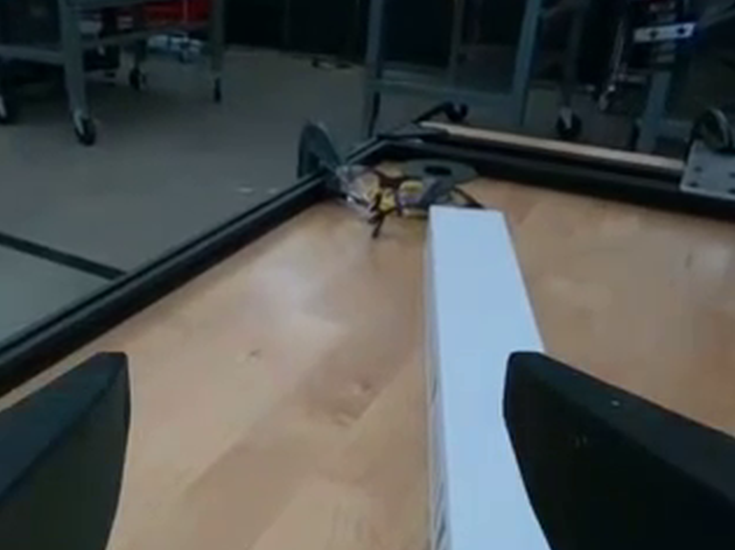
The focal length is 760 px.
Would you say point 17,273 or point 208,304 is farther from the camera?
point 17,273

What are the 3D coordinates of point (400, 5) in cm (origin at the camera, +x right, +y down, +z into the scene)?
(16.1, -141.1, 398.2)

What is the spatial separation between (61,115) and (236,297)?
11.851ft

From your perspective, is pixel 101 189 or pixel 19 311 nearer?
pixel 19 311

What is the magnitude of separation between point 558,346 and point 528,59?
95.37 inches

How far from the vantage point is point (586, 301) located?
540mm

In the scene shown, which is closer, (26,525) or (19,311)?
(26,525)

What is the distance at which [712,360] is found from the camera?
48.1 cm

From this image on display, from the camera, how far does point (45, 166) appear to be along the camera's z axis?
296.2 centimetres

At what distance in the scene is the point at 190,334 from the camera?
456mm

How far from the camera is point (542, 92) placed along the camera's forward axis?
378.8 cm

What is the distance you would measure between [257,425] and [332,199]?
33.6 centimetres

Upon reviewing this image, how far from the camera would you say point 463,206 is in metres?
0.661

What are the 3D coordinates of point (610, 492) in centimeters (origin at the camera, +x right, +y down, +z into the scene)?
(2.6, 2.4, 8.7)

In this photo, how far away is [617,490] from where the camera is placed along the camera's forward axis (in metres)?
0.086

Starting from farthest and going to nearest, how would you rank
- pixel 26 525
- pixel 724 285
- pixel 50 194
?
1. pixel 50 194
2. pixel 724 285
3. pixel 26 525

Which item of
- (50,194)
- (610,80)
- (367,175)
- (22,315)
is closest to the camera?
(367,175)

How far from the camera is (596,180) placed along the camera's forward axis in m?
0.740

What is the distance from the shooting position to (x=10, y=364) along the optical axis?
1.267ft

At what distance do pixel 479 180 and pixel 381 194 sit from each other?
15.7cm

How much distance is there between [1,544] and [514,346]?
32.3 cm

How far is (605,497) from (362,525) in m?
0.254

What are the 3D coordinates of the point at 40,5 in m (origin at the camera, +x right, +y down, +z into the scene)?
(-1.571, -1.301, 3.427)
